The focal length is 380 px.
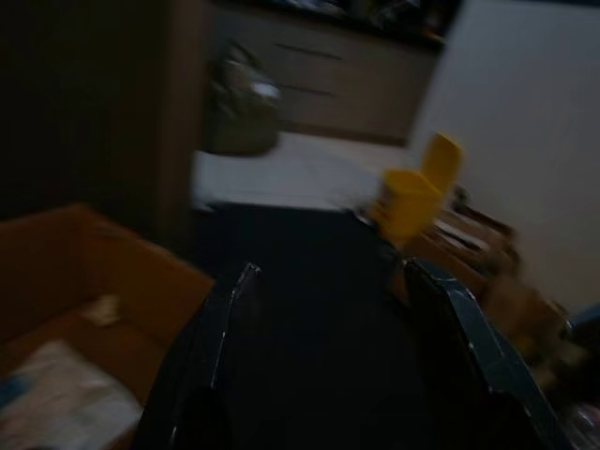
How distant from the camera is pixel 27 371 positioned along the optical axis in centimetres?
42.4

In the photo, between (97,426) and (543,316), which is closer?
(97,426)

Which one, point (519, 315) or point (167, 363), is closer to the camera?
point (167, 363)

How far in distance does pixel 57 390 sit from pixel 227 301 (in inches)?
17.52

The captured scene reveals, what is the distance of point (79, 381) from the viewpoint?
42.6 cm

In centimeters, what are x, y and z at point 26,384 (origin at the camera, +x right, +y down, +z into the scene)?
(-30.3, 17.7, 40.9)

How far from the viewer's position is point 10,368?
44.6 centimetres

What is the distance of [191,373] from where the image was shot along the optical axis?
0.218 ft

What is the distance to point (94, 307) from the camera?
1.750ft

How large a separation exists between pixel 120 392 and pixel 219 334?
1.458 ft

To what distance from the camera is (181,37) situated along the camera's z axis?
1.633 feet

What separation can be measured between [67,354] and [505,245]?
3.629ft

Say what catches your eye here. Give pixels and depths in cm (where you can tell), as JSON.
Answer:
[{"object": "pale scrap", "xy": [98, 310], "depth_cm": 52.7}, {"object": "yellow plastic container", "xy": [412, 192]}]

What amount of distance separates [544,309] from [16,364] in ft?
3.519

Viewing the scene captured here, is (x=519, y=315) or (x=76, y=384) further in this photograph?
(x=519, y=315)

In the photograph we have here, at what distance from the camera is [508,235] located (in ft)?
3.725

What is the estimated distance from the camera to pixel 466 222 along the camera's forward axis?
1104 millimetres

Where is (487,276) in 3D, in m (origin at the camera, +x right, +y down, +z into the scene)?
(0.499, 0.148, 1.042)
